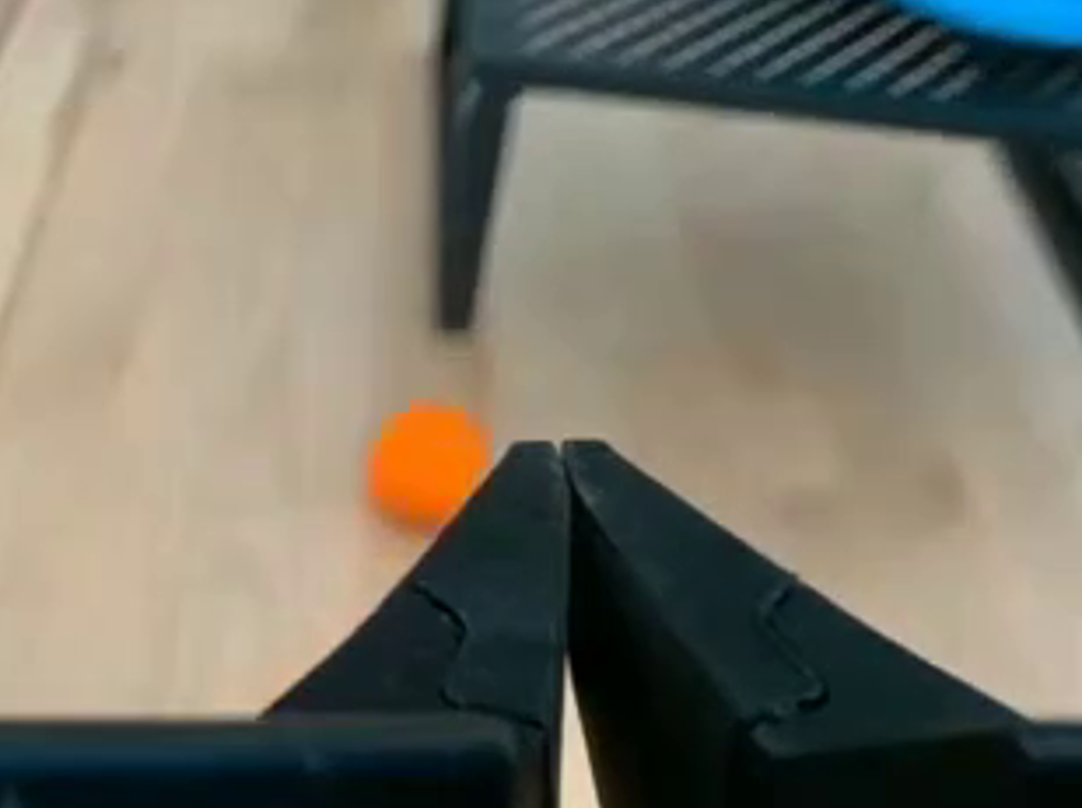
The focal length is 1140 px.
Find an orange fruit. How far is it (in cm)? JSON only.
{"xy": [432, 449], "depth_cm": 39.1}
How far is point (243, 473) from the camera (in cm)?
40.5
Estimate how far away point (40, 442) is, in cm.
40.2
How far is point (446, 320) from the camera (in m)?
0.461
